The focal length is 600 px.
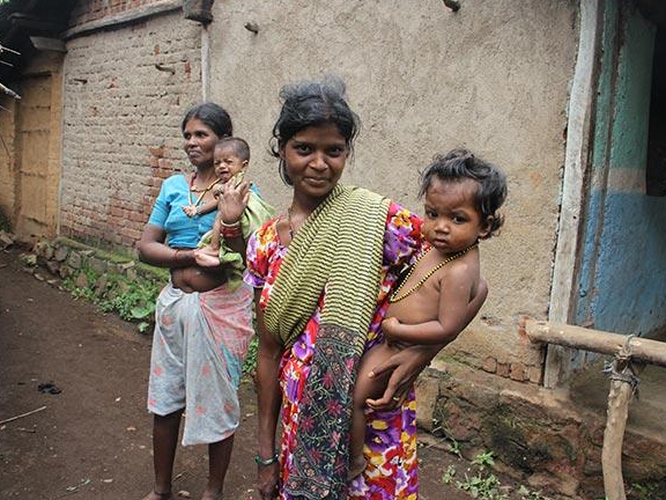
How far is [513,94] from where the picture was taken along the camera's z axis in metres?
3.34

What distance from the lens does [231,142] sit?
8.44 ft

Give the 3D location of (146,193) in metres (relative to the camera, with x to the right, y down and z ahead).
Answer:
(-1.98, -0.59, 6.41)

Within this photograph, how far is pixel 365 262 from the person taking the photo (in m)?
1.54

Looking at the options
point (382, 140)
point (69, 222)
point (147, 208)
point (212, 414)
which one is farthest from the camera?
point (69, 222)

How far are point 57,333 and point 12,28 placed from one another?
4353mm

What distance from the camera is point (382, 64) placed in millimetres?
3988

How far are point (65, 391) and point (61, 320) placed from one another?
6.15ft

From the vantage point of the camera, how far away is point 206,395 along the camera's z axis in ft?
8.75

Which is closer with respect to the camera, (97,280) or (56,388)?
(56,388)

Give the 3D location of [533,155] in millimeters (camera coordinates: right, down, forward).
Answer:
(1104, -518, 3288)

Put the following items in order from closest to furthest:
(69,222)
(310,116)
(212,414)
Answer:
(310,116) < (212,414) < (69,222)

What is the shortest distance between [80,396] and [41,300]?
9.30ft

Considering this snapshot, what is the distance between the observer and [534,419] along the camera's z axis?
3.25 meters

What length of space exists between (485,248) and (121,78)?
489cm

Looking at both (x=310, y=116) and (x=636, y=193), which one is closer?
(x=310, y=116)

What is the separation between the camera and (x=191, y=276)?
2640mm

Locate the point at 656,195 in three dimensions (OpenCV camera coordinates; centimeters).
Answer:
(197, -33, 363)

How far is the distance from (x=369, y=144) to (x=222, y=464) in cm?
227

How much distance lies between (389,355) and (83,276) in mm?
6190

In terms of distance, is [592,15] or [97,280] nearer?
[592,15]

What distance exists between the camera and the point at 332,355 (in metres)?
1.52

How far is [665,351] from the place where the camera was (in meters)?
2.79
